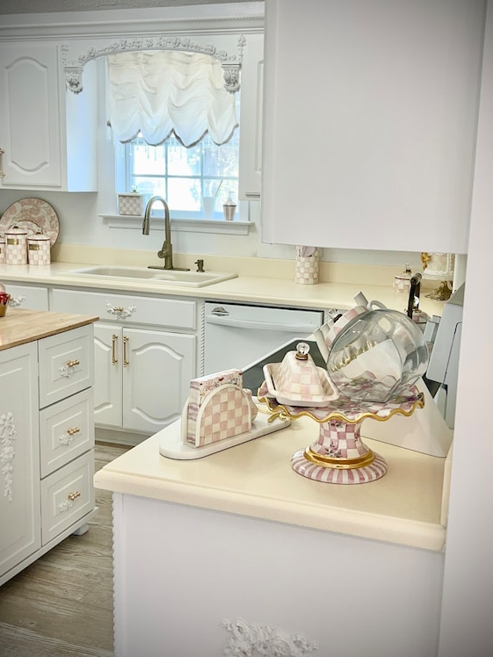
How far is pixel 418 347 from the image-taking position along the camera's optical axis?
4.46ft

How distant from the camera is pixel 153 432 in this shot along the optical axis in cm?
394

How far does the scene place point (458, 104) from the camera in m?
1.11

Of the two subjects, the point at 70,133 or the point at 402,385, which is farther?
the point at 70,133

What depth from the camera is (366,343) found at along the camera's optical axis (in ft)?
4.43

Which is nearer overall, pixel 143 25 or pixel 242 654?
pixel 242 654

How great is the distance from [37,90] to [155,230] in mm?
1029

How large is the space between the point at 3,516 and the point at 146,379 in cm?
144

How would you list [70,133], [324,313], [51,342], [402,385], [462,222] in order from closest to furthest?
[462,222]
[402,385]
[51,342]
[324,313]
[70,133]

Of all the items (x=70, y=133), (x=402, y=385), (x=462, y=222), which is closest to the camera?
(x=462, y=222)

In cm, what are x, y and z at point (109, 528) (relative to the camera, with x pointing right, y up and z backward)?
(-57, -83, -314)

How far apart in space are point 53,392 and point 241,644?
5.37ft

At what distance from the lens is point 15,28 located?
424 centimetres

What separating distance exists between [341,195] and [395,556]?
0.61 m

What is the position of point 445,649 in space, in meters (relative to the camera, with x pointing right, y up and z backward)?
(0.33, -0.53, -1.23)

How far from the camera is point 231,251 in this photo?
4388 mm

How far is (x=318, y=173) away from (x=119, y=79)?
3.58m

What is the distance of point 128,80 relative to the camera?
441 centimetres

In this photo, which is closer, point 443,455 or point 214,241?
point 443,455

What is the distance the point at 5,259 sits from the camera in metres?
4.45

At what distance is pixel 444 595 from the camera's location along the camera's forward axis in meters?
1.22

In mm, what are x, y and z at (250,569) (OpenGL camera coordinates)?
(8, -436, -1359)

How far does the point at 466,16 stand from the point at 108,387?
3.24 meters
